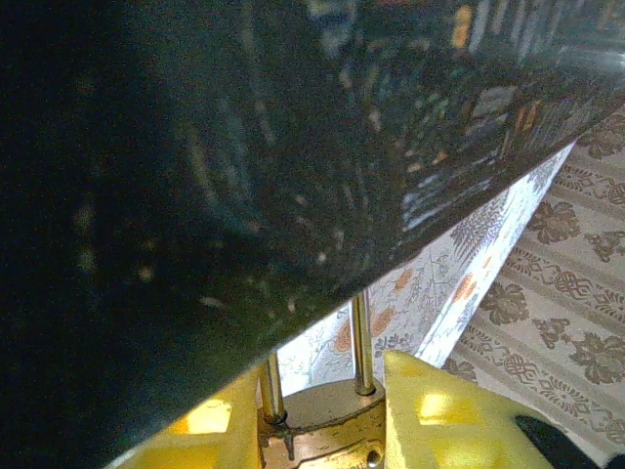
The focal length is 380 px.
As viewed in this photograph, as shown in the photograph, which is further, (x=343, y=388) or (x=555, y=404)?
(x=555, y=404)

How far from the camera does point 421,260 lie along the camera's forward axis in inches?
11.75

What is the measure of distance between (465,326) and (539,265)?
148 mm

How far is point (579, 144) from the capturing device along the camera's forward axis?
562mm

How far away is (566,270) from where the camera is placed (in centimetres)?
54.0

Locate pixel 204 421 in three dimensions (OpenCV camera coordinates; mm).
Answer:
(-22, 36, 73)

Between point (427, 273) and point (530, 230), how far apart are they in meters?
0.348

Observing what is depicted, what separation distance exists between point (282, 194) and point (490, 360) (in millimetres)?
620

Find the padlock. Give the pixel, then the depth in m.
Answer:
(327,445), 0.077 m

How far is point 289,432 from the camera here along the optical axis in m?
0.076

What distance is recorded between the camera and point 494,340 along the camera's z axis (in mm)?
574

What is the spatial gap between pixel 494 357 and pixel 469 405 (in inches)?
22.73

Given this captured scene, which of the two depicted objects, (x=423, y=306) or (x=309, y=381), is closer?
(x=309, y=381)

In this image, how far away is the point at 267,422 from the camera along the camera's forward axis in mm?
77

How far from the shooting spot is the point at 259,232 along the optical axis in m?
0.048

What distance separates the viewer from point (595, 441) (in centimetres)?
48.9

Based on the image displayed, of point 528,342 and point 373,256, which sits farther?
point 528,342

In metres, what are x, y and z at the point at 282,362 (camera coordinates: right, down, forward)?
(-0.019, 0.072, 0.215)

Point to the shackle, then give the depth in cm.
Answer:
(360, 342), 8.5 cm
